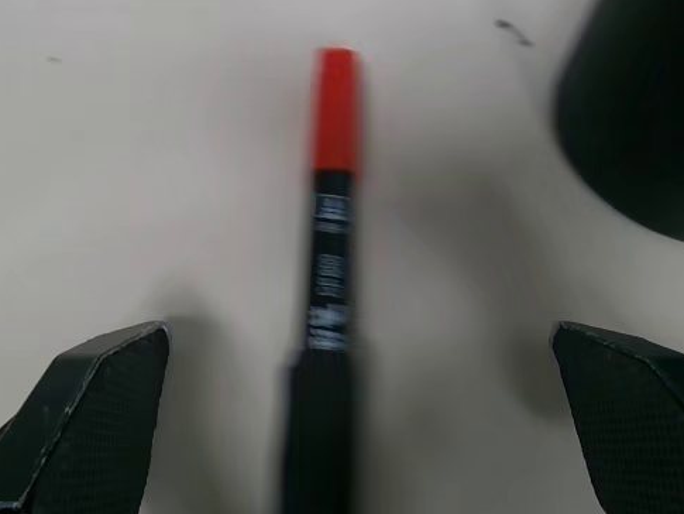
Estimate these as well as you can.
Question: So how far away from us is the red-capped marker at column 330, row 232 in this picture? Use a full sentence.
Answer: As far as I can tell, the red-capped marker at column 330, row 232 is 11.5cm from the camera.

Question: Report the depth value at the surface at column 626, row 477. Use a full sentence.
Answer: In camera coordinates, the surface at column 626, row 477 has a depth of 7.9cm.

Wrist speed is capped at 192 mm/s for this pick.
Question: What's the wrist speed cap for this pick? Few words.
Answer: 192 mm/s

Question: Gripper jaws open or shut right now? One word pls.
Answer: Open

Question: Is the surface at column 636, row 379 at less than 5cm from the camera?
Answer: nope

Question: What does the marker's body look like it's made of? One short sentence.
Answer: It looks like it's made of plastic.

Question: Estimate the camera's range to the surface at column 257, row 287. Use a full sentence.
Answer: The camera sees the surface at column 257, row 287 at a depth of 11.0cm.

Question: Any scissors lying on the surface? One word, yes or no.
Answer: No

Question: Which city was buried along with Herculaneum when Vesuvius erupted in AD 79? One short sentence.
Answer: Pompeii was buried in that eruption.

